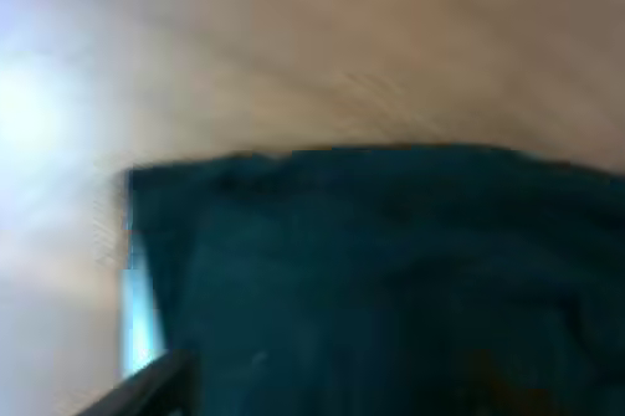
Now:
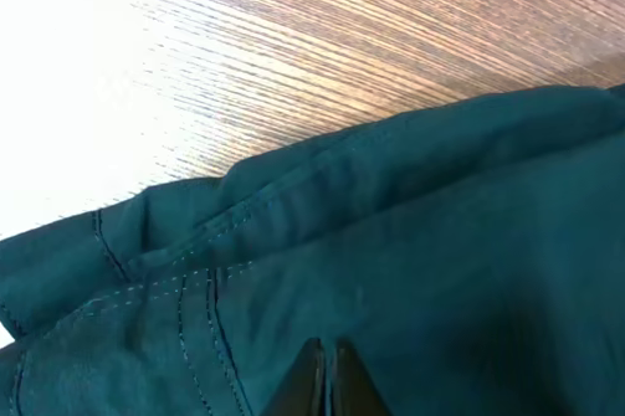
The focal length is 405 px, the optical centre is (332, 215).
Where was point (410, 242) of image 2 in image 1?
[358, 239]
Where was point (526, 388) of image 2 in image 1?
[436, 352]
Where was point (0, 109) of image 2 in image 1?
[79, 122]
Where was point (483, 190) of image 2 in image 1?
[411, 207]
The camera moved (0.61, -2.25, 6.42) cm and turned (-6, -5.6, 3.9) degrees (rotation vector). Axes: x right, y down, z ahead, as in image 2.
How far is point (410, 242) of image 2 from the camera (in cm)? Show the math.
Match in image 1: (358, 239)
Lens distortion: small
Without the rotation = (358, 239) rotated by (6, 5.6, -3.9) degrees = (398, 193)
Disparity in y = 193 − 242 = -49 px
Pixels from centre = 193 − 215 = -22 px
Depth = (focal length × move down − pixels from centre × move ahead) ÷ disparity = (405 × (-2.25) − (-22) × 6.42) ÷ (-49) = (-911.25 − (-141.24)) ÷ (-49) = -770.01 ÷ (-49) = 15.7 cm
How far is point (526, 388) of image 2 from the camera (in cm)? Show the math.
Match in image 1: (436, 352)
Lens distortion: small
Without the rotation = (436, 352) rotated by (6, 5.6, -3.9) degrees = (484, 301)
Disparity in y = 301 − 388 = -87 px
Pixels from centre = 301 − 215 = 86 px
Depth = (focal length × move down − pixels from centre × move ahead) ÷ disparity = (405 × (-2.25) − 86 × 6.42) ÷ (-87) = (-911.25 − 552.12) ÷ (-87) = -1463.37 ÷ (-87) = 16.8 cm
